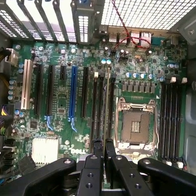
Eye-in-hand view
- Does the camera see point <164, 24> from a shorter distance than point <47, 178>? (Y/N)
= N
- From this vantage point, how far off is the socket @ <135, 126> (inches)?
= 11.5
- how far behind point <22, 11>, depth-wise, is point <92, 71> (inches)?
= 3.9
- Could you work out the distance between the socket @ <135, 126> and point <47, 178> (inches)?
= 9.0
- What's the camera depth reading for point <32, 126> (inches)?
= 11.0
